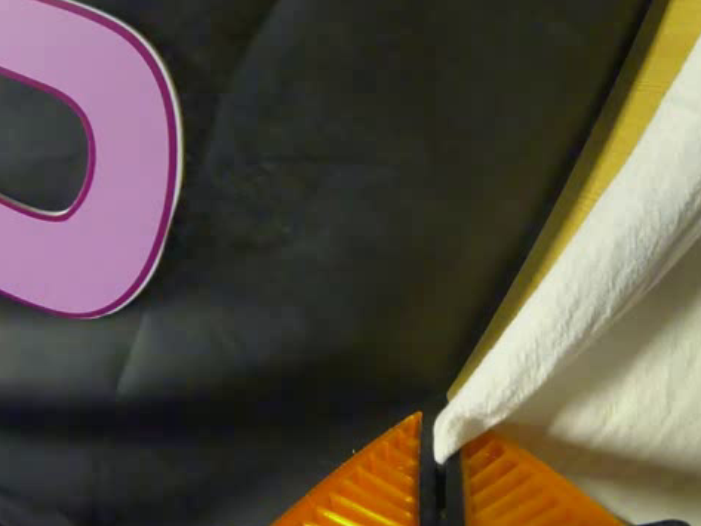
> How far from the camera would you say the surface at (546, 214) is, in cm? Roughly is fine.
46 cm
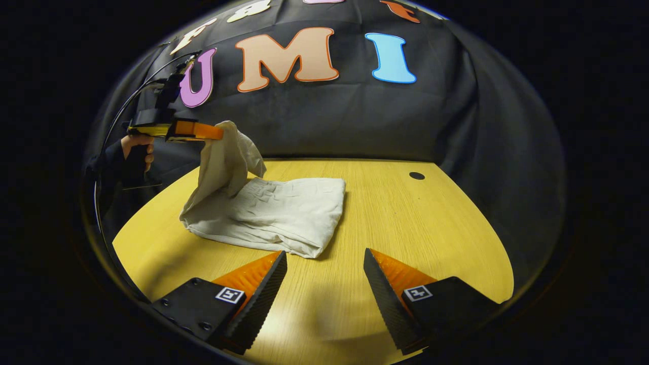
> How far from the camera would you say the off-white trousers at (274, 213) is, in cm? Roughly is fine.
31 cm
